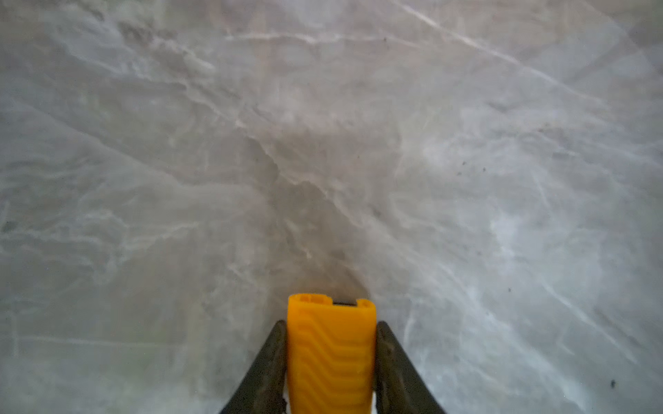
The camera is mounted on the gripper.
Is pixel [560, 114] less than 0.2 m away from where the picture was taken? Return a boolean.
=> true
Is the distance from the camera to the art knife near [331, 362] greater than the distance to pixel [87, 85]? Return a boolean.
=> false
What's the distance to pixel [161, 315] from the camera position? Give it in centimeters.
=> 9.7
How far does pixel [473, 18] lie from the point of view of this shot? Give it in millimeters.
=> 118
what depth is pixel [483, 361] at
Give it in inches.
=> 4.0
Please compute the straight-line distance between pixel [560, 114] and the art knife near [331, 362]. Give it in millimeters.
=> 153
